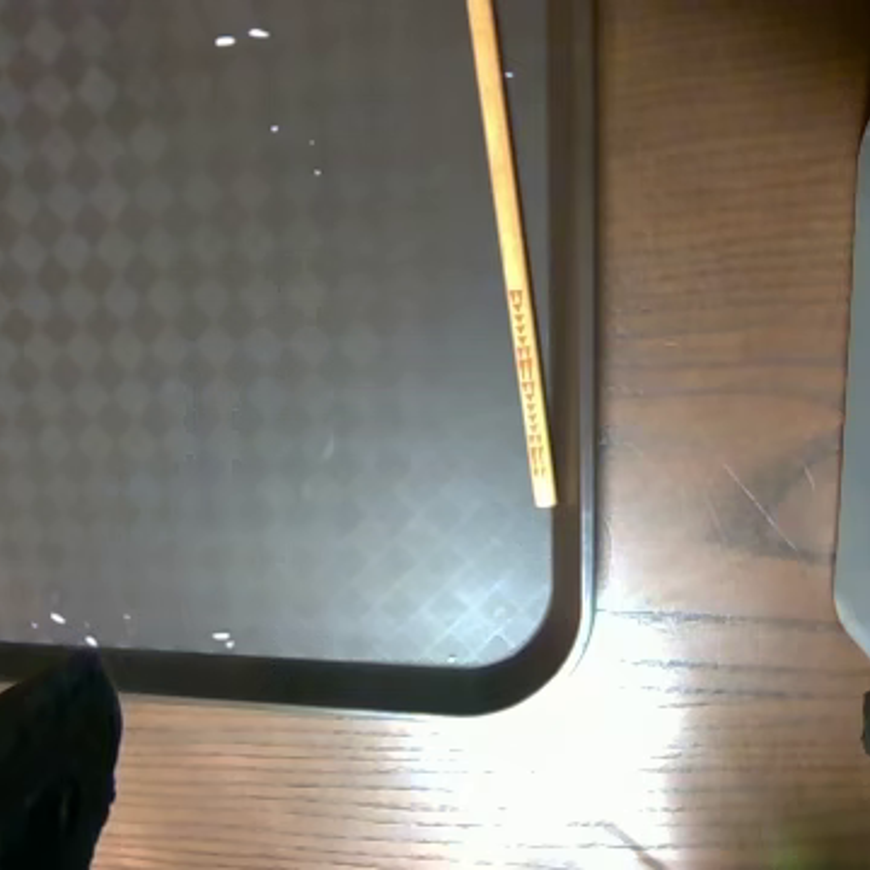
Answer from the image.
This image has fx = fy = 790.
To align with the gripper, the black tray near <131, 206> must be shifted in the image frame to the right.
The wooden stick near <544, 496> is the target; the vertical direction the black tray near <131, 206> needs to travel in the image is down.
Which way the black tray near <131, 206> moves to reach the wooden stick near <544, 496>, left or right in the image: right.
